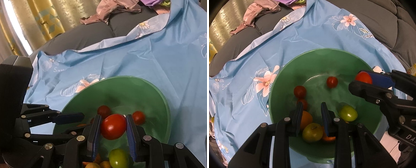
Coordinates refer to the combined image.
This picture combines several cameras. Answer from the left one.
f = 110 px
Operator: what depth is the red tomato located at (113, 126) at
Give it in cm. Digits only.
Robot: 9.9
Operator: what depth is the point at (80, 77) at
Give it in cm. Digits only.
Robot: 45.8
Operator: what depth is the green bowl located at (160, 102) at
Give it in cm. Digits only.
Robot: 14.5
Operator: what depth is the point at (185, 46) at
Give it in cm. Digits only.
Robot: 35.8
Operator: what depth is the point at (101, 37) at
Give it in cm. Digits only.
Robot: 56.5
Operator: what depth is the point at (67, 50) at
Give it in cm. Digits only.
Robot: 56.7
